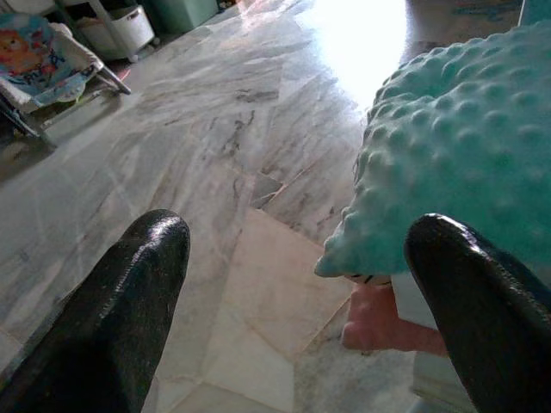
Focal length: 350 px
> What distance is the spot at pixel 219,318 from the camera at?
692 mm
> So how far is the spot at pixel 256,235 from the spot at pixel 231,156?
341 mm
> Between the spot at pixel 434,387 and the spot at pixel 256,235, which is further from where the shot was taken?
the spot at pixel 256,235
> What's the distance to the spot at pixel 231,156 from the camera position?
1067 mm
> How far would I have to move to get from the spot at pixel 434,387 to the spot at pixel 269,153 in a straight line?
851 mm
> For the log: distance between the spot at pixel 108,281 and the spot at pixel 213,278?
726 mm
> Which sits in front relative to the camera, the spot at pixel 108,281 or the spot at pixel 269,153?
the spot at pixel 108,281
